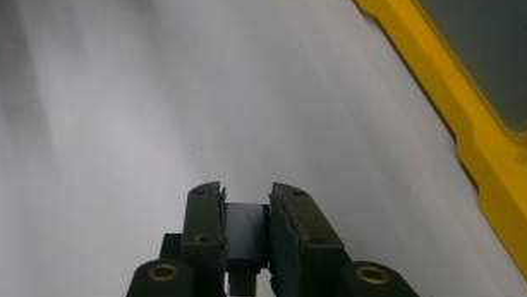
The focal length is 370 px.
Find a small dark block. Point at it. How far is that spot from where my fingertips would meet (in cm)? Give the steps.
Where the fingertips would meet: at (238, 207), depth ≈ 11.2 cm
Small dark block: at (244, 237), depth ≈ 9.2 cm
Forward = object depth − fingertip depth = 9.2 − 11.2 = -2.0 cm
Right of the fingertips ≈ 0.0 cm
Down from the fingertips ≈ 0.6 cm
Total distance = √(forward² + right² + down²) = √((-2.0)² + 0.0² + 0.6²) = 2.1 cm
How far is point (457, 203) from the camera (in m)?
0.18
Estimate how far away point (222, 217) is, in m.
0.09
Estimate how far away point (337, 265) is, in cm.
7.1
